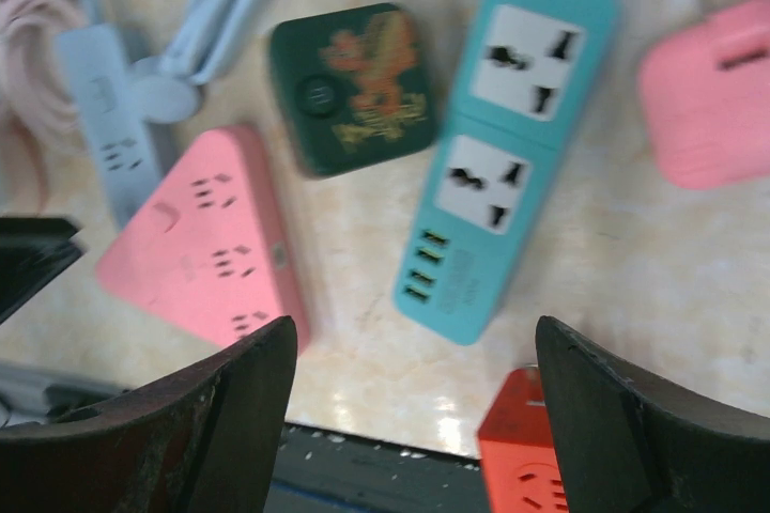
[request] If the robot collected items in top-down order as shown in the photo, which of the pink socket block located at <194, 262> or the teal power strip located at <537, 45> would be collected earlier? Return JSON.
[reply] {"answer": "the teal power strip"}
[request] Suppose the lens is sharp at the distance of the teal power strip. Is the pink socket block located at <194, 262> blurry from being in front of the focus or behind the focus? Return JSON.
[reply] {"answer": "behind the focus"}
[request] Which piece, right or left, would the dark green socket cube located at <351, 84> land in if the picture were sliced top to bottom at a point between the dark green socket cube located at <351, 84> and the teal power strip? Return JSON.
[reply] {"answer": "left"}
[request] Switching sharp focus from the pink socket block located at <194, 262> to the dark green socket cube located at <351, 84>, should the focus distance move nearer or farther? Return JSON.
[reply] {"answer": "nearer"}
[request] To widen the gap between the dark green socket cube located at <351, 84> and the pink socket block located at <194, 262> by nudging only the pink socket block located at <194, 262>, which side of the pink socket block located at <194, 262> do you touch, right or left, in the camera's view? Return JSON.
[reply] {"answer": "right"}
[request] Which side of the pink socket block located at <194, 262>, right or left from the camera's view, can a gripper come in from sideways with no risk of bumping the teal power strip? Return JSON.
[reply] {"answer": "left"}
